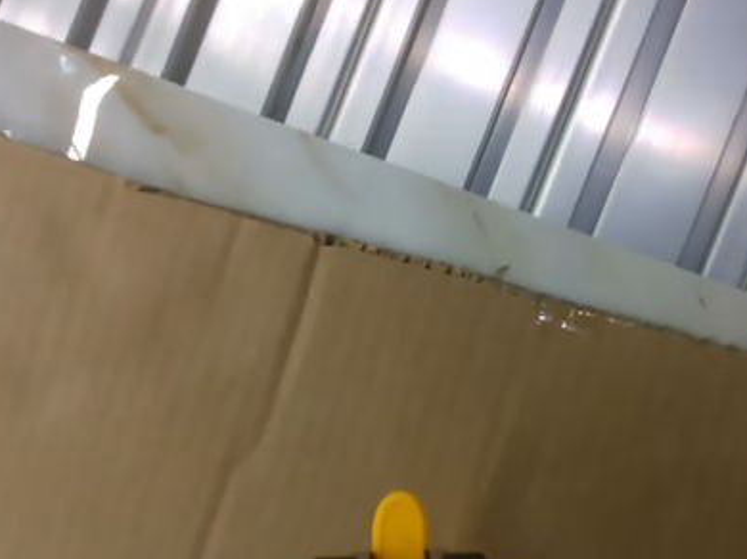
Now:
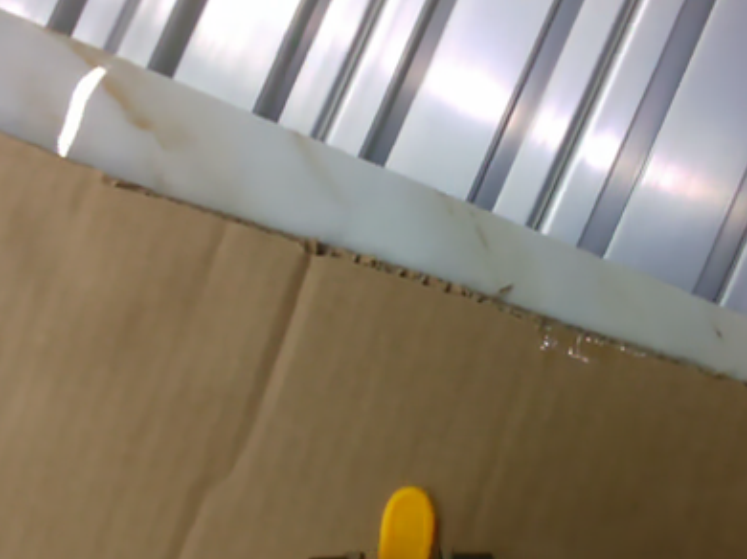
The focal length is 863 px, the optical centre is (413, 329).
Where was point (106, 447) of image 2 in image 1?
[141, 430]
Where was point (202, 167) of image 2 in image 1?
[215, 168]
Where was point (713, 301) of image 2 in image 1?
[697, 270]
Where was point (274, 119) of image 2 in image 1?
[283, 116]
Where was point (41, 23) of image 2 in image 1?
[60, 39]
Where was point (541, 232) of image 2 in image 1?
[533, 214]
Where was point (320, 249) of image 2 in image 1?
[329, 240]
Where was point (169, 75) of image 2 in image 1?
[182, 82]
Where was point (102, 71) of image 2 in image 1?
[114, 78]
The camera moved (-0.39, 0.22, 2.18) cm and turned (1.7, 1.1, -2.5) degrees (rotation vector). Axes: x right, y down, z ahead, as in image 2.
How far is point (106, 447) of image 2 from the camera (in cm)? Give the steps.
Match in image 1: (141, 430)
Lens distortion: small
Corrected for the turn = (141, 430) rotated by (-1.7, -1.1, 2.5) degrees = (117, 444)
Parallax in x = 117 - 106 = 11 px
Pixels from centre = 117 - 413 = -296 px
Depth = (focal length * move right - pixels from centre * move ahead) / parallax = (863 * (-0.39) - (-296) * 2.18) / 11 = (-336.57 - (-645.28)) / 11 = 308.71 / 11 = 28.1 cm
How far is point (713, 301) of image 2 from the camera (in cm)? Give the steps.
Match in image 1: (697, 270)
Lens distortion: small
Corrected for the turn = (697, 270) rotated by (-1.7, -1.1, 2.5) degrees = (680, 308)
Parallax in x = 680 - 713 = -33 px
Pixels from centre = 680 - 413 = 267 px
Depth = (focal length * move right - pixels from centre * move ahead) / parallax = (863 * (-0.39) - 267 * 2.18) / (-33) = (-336.57 - 582.06) / (-33) = -918.63 / (-33) = 27.8 cm
